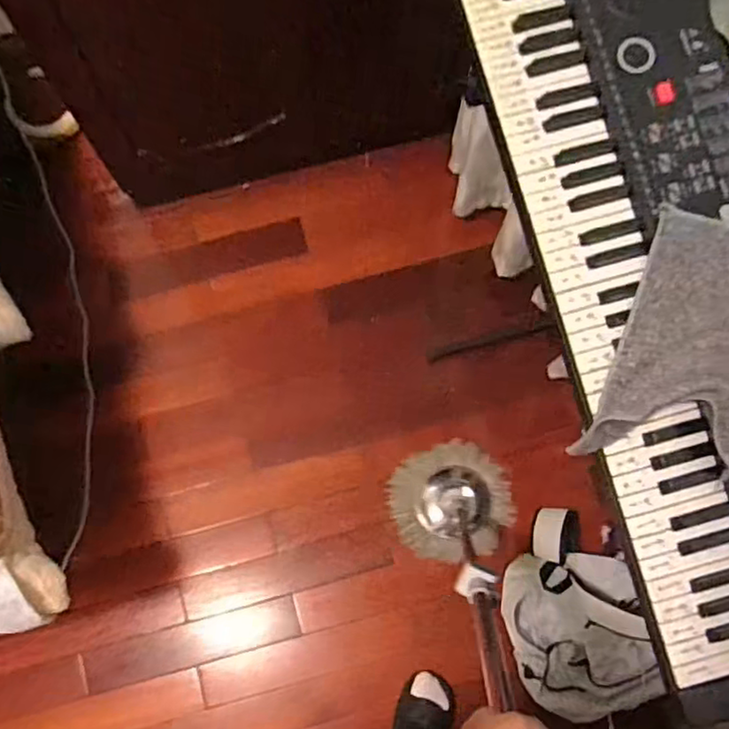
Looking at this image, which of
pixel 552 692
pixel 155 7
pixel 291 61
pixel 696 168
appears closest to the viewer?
pixel 696 168

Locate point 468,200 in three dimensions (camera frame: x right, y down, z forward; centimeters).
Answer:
(23.2, -33.7, 151.0)

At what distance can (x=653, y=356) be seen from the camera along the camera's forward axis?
0.547 m

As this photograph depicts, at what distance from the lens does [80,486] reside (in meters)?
1.401

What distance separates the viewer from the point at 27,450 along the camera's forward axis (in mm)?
1403

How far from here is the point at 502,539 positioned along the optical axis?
133.6 centimetres

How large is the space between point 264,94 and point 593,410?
1210 millimetres

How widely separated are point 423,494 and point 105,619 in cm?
73.5

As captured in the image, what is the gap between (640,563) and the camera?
0.521 m

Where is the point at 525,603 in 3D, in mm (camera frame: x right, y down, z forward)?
(335, 503, 1246)

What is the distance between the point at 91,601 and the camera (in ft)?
4.300

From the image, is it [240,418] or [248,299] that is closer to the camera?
[240,418]

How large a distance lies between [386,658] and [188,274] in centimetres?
105.9

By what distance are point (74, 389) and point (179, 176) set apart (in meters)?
0.543

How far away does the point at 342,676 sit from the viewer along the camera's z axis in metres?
1.281

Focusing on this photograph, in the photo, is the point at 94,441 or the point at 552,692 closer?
the point at 552,692

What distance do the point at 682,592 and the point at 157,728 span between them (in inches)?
46.42

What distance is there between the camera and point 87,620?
1.299 metres

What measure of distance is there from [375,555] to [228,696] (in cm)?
43.8

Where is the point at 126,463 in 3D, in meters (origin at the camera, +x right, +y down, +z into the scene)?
(-0.525, 0.233, 1.419)

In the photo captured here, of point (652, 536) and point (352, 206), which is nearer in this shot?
point (652, 536)

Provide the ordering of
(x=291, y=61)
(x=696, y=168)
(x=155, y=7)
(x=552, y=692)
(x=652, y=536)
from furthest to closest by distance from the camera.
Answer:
1. (x=291, y=61)
2. (x=155, y=7)
3. (x=552, y=692)
4. (x=696, y=168)
5. (x=652, y=536)

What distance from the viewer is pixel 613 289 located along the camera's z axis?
0.588 metres
